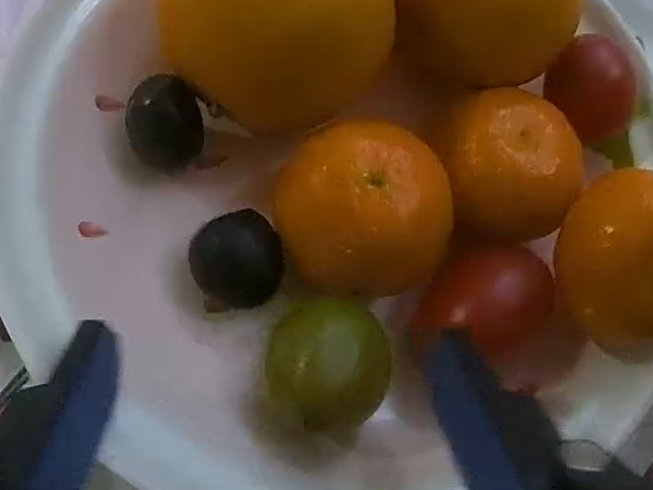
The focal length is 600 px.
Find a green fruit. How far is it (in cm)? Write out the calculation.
Position in the image: (326, 361)
Opposite edges: (321, 434), (333, 297)
Apparent size = sqrt((333 - 321)^2 + (434 - 297)^2) = 138 px
Physical size ≈ 3.1 cm
Distance from the camera = focal length * physical size / apparent size = 600 * 3.1 / 138 = 13.5 cm
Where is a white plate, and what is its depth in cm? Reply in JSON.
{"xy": [35, 240], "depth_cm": 13.2}
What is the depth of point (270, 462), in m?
0.129
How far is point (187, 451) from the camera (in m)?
0.121
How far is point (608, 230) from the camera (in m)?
0.124
